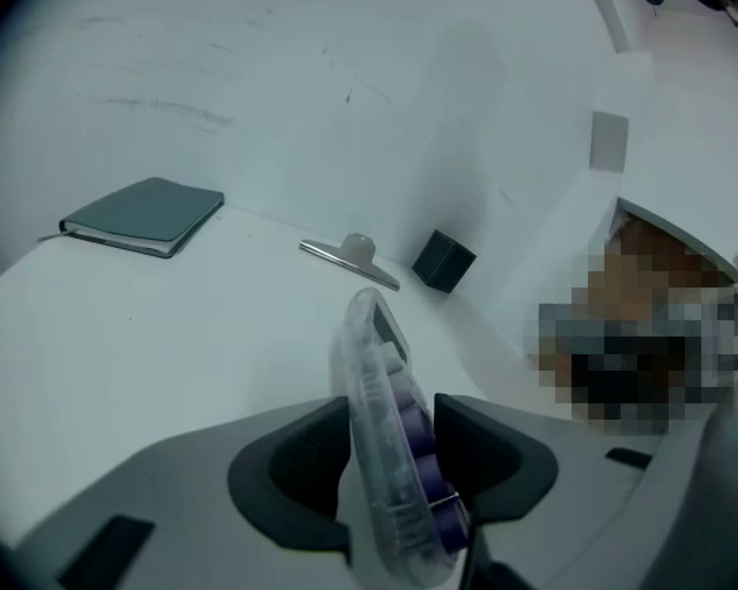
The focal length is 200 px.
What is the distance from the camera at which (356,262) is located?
1.151ft

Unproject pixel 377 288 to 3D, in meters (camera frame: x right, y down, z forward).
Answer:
(0.014, -0.012, 0.345)

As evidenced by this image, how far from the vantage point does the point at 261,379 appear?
145mm

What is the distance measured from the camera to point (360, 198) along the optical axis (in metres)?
0.410

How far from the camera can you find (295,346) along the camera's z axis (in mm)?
184

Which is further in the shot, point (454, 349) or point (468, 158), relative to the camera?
point (468, 158)

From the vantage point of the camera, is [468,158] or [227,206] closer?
[227,206]

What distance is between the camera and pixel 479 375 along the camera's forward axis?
28.2 centimetres

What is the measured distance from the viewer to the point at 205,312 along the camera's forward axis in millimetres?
162

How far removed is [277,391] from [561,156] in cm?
96.3

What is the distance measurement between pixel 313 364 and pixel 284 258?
0.178 m

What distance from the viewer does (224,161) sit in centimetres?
29.5

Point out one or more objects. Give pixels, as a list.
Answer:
- calculator (386, 416)

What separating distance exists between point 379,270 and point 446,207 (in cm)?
27.3

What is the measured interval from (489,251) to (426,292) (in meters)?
0.337

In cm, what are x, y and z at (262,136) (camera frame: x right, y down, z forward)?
(-19.1, -27.2, 29.2)

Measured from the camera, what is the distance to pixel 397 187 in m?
0.415

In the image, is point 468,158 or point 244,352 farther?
point 468,158
